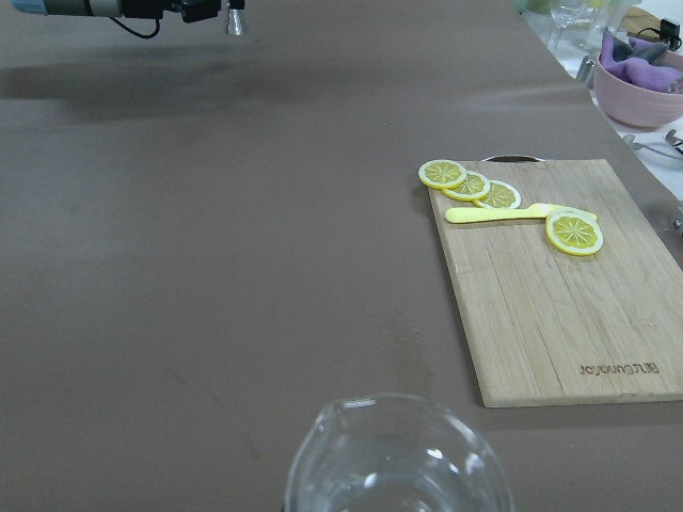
(1) Which of pixel x=612, y=211 and pixel x=72, y=452 is at the front, depth-wise?
Solution: pixel x=72, y=452
(2) At what distance from the camera does pixel x=412, y=411 appear? Use inches.
Solution: 15.6 inches
(3) Measure how far pixel x=412, y=411 and pixel x=522, y=477 are from each other. Use inches.
Solution: 3.7 inches
(4) In this picture, how far from the camera is pixel x=54, y=410? Use inches.
Solution: 15.9 inches
(5) Distance of pixel x=8, y=403 from camera < 7.3 inches?
Solution: no
(6) What depth does the camera see pixel x=522, y=477 at? Use inches.
Solution: 14.9 inches
